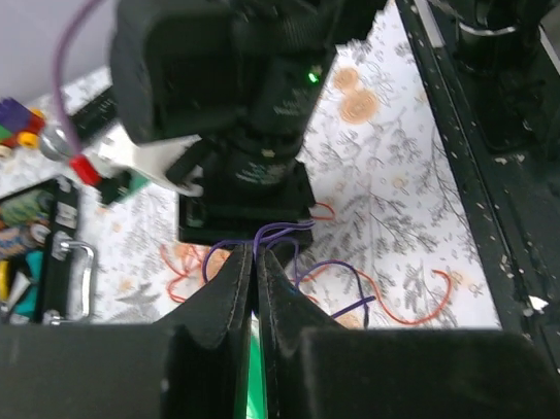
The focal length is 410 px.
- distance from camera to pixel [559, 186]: 32.3cm
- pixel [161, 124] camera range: 18.4cm
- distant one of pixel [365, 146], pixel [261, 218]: pixel [365, 146]
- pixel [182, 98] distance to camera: 18.4cm
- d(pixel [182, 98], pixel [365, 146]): 25.0cm
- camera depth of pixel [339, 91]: 43.4cm
